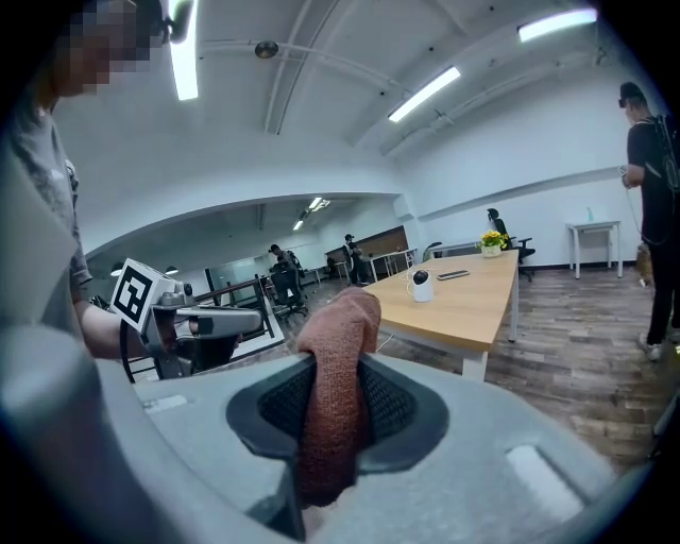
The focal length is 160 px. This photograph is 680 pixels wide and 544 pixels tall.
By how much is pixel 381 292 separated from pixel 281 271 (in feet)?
8.13

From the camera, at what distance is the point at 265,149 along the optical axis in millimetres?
2035

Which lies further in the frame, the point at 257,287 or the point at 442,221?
the point at 442,221

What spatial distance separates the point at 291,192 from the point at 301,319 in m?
2.27

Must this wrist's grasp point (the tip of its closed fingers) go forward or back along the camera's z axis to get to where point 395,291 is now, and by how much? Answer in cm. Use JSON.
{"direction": "forward", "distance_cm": 67.4}

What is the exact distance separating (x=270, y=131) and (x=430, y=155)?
316.7 centimetres

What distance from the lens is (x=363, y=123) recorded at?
2.35 metres

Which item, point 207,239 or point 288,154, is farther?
point 207,239

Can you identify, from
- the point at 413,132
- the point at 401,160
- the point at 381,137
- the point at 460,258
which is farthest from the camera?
the point at 401,160

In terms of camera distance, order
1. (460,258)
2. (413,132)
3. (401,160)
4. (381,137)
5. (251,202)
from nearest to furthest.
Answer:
(460,258), (251,202), (413,132), (381,137), (401,160)

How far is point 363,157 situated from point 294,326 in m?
3.68

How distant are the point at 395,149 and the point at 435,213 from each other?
68.33 inches

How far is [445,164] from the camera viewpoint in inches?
100.17

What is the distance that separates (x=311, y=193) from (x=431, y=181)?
2.59 meters

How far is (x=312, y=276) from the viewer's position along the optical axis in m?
6.00

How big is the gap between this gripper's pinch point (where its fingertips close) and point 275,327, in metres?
2.88

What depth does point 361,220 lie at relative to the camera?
5284 mm

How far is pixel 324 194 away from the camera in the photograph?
2.65 meters

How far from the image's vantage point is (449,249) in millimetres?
2369

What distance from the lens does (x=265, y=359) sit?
1.74m

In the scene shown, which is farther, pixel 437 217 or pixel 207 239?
pixel 207 239

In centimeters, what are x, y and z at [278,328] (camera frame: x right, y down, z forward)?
(-106.1, 94.0, 251.0)

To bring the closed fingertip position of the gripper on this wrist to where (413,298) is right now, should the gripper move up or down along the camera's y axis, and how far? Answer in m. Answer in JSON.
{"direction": "down", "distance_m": 0.050}

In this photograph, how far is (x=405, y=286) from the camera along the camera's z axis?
828mm

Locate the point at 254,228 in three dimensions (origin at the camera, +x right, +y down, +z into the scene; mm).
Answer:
(-3195, -1601, 5315)

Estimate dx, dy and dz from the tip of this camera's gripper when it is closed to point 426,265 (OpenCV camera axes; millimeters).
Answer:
(719, -119, 1156)

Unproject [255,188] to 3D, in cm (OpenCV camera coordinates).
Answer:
(-124.8, -121.5, 199.2)
